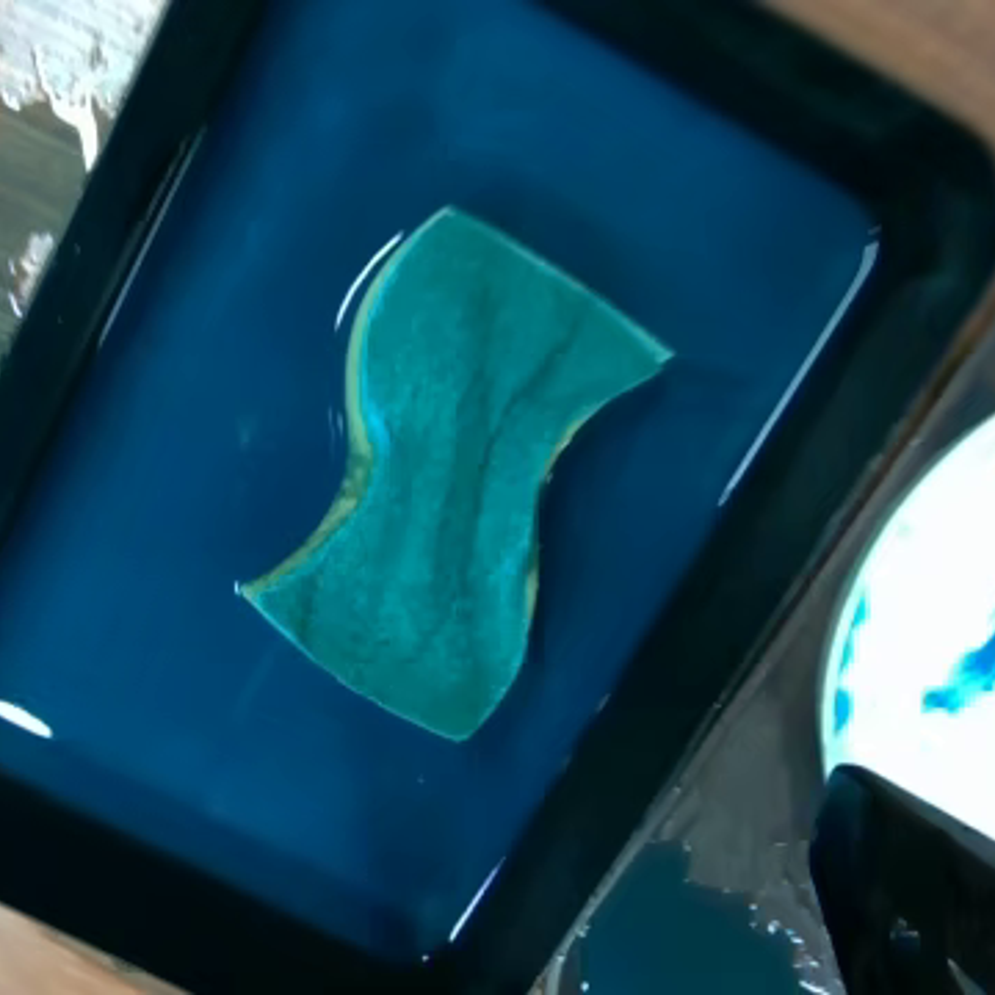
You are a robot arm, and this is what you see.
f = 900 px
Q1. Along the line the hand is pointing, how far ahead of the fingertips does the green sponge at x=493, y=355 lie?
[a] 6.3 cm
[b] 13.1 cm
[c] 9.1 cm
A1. b

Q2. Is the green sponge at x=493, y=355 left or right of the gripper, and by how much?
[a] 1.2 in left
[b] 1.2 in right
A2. b

